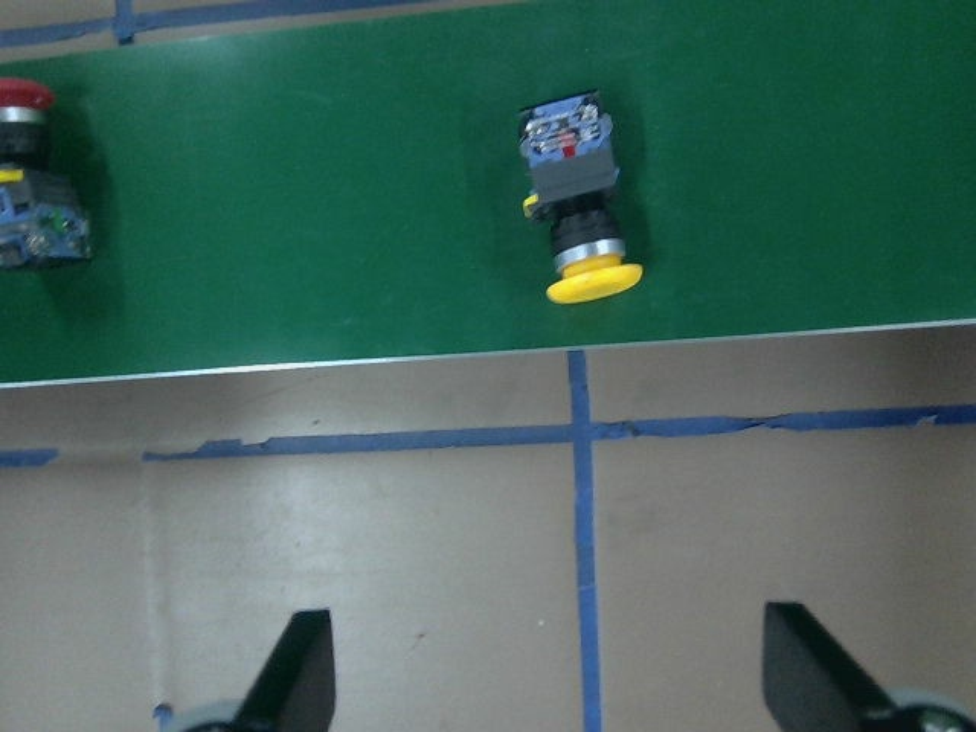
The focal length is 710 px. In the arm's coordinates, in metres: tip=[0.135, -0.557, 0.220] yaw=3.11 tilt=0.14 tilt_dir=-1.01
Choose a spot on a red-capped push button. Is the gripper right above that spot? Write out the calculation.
Red-capped push button: pixel (19, 92)
Spot straight below the gripper: (550, 479)
Error right in the picture ≈ -0.222 m
Error up in the picture ≈ 0.183 m
Picture right, in the arm's axes = (cos(yaw), sin(yaw)) = (cos(3.11), sin(3.11)) = (-1.000, 0.032)
Picture up, in the arm's axes = (-sin(yaw), cos(yaw)) = (-0.032, -1.000)
Move = error right × picture right + error up × picture up = -0.222 × (-1.000, 0.032) + 0.183 × (-0.032, -1.000) = (0.216, -0.190) m
Target = tip + move = (0.135, -0.557) + (0.216, -0.190) = (0.351, -0.747) m
Distance to move = √(0.216² + (-0.190)²) = 0.288 m
Lined up (within 0.02 m)? 0.288 ≥ 0.02, so no
